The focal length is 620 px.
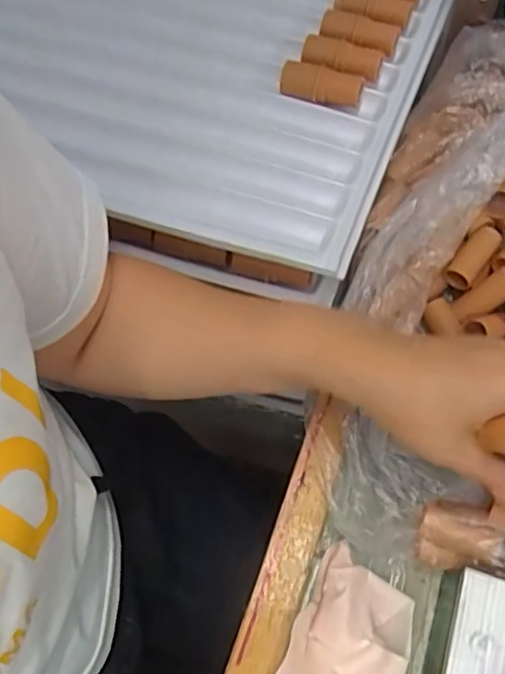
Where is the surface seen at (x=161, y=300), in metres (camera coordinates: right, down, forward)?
(-0.056, -0.022, 0.378)

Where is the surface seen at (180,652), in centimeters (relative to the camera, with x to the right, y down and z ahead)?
(-5.0, 22.1, 42.6)

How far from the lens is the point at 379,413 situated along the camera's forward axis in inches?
13.11

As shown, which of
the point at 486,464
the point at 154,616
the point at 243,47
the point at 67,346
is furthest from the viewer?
the point at 243,47

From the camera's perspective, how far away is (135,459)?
479 mm

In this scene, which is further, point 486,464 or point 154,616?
point 154,616

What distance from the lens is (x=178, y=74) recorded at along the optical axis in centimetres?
46.7

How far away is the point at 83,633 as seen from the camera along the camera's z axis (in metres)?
0.39

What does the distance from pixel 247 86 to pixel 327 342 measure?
0.23m

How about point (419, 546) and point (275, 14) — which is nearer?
point (419, 546)

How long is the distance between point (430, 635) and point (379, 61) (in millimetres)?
382

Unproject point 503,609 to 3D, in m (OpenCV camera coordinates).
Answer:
(0.135, 0.146, 0.328)

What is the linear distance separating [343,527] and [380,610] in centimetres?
5.3

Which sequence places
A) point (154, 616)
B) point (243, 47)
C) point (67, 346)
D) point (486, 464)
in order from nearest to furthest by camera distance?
point (486, 464) → point (67, 346) → point (154, 616) → point (243, 47)

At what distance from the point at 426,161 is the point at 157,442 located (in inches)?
11.79

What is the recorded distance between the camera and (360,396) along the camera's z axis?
33.4cm

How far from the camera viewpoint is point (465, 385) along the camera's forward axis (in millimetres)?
313

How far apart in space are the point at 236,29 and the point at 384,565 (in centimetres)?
41.0

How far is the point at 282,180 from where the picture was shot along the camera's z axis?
42.1 centimetres

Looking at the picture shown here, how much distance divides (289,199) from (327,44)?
0.410 feet

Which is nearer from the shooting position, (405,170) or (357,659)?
(357,659)

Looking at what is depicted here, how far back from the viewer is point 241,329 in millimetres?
360

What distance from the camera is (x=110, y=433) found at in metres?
0.49
